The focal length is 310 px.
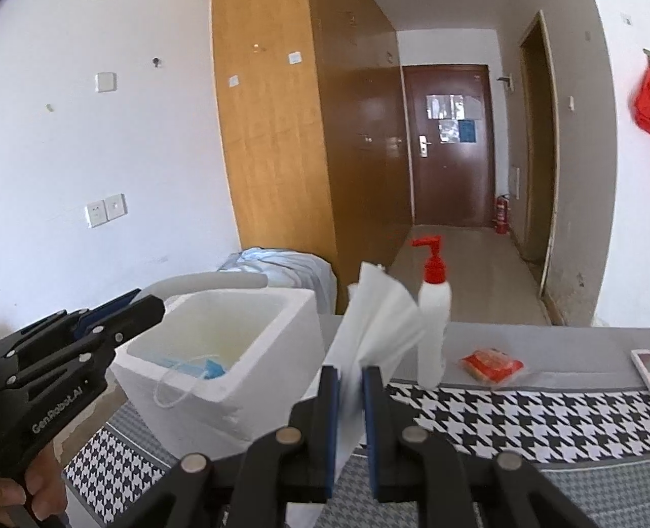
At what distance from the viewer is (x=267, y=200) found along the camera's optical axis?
1.574m

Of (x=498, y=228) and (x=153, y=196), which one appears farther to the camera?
(x=498, y=228)

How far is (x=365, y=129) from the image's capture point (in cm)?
190.8

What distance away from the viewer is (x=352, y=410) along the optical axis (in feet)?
0.383

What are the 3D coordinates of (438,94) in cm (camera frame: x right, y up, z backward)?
(128.4, 203.6, -310.1)

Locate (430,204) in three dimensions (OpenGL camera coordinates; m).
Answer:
(1.291, 0.759, -3.643)

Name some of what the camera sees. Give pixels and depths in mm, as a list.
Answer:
- foam box (268,351): 244 mm
- red packet (491,363): 360 mm
- white tissue (377,315): 125 mm

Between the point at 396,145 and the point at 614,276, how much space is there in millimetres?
2389

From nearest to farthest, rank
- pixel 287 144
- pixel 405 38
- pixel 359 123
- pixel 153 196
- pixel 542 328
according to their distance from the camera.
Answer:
pixel 542 328, pixel 153 196, pixel 287 144, pixel 359 123, pixel 405 38

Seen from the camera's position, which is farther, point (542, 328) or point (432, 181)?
point (432, 181)

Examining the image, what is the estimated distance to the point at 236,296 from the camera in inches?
14.19

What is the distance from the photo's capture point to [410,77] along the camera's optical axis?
10.310ft

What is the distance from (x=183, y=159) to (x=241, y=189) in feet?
1.273

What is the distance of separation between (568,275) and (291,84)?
1.773m

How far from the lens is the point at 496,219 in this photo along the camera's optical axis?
328.3 cm

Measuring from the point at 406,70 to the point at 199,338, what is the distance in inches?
151.34

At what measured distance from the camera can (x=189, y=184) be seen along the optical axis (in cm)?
136.3

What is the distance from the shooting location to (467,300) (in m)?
1.974
